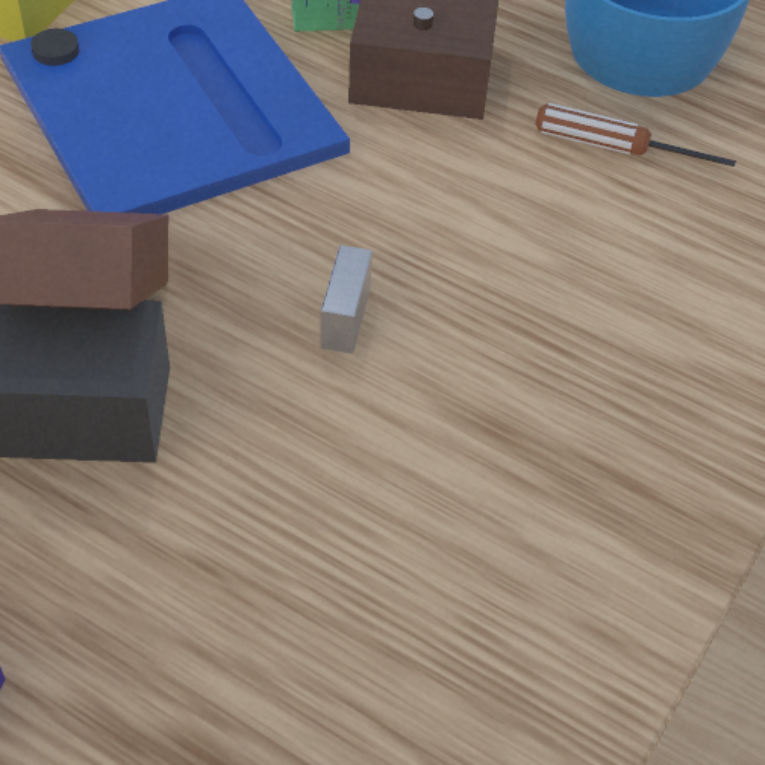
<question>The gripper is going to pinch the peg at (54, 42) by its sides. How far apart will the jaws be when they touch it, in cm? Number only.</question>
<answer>3</answer>
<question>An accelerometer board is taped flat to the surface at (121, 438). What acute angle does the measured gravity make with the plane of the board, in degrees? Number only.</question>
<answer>0</answer>
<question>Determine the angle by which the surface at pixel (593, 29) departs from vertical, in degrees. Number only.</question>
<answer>6</answer>
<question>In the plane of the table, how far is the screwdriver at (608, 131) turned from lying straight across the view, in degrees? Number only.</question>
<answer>18</answer>
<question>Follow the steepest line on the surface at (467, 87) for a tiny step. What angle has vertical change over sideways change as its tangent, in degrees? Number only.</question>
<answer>90</answer>
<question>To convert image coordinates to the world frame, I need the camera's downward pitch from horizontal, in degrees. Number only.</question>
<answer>51</answer>
